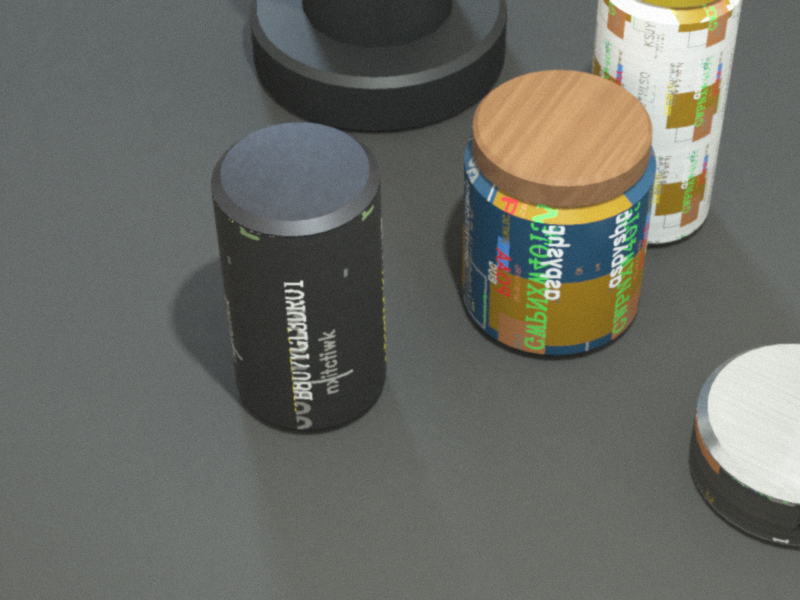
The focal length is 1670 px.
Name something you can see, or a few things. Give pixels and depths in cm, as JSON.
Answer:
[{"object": "can", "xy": [302, 273], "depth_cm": 64.2}]

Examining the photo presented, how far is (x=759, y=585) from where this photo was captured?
0.656 metres

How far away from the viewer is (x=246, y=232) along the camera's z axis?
63.3cm

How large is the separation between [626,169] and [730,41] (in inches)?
3.45

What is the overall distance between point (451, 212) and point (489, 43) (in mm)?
99

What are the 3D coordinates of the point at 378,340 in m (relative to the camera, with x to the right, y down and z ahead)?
(-0.009, 0.017, 0.699)

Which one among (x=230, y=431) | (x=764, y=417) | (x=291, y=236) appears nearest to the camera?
(x=291, y=236)

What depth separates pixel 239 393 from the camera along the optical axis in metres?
0.722

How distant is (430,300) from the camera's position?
768mm

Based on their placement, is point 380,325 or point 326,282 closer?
point 326,282

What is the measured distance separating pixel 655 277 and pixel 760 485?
0.502 ft

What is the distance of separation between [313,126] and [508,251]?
100 mm

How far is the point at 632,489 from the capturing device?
2.263ft

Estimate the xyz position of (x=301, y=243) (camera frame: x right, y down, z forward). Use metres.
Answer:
(-0.037, -0.021, 0.631)

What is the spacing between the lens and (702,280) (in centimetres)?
77.4

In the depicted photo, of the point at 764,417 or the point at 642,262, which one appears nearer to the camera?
the point at 764,417

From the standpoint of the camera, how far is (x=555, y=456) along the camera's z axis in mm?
702

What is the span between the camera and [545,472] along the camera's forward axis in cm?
69.7
